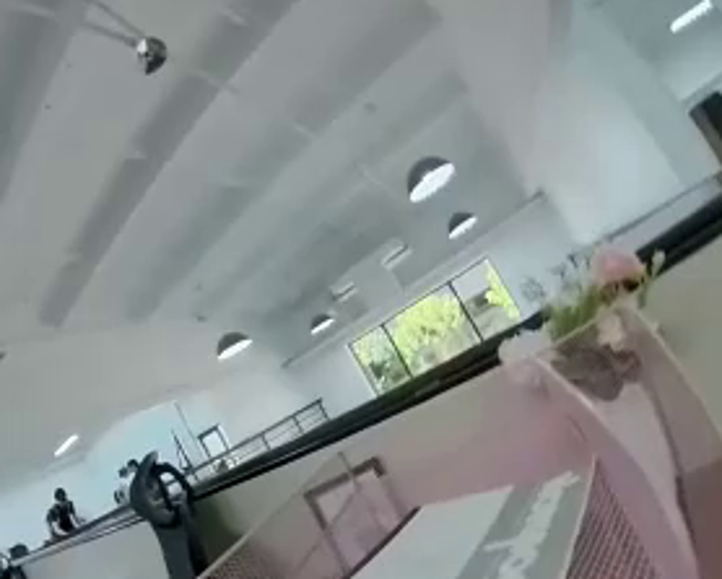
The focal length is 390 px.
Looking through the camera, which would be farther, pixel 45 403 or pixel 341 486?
pixel 45 403

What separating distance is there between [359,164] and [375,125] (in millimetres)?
563

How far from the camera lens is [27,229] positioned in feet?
8.680

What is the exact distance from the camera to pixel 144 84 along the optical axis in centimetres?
261.4

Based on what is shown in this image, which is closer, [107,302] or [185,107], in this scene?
[185,107]

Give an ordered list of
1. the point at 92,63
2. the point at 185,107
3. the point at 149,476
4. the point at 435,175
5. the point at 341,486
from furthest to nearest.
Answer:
the point at 435,175 → the point at 185,107 → the point at 92,63 → the point at 149,476 → the point at 341,486

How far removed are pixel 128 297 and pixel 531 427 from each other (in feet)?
16.494

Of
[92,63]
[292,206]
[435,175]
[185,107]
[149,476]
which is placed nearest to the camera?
[149,476]

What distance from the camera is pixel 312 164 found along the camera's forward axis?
182.19 inches

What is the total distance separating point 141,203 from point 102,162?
663mm

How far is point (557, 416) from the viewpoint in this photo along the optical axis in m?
0.360

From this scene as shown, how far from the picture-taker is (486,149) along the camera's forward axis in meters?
5.628

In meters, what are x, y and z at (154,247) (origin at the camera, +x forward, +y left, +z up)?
(4.083, 2.249, 0.569)

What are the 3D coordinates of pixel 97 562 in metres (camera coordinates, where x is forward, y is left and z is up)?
(0.979, 0.920, -1.003)

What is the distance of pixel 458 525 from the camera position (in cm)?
22.4

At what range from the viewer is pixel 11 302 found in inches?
118.31

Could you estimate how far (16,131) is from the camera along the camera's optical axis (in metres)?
1.964

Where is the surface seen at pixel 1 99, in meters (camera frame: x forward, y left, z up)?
(1.778, 2.049, 1.399)

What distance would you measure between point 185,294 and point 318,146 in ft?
8.473

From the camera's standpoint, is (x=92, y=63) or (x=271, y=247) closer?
(x=92, y=63)

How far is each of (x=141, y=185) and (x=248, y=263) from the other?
7.238 feet

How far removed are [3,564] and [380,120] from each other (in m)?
5.362

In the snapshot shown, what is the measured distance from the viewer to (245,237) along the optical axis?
4948mm
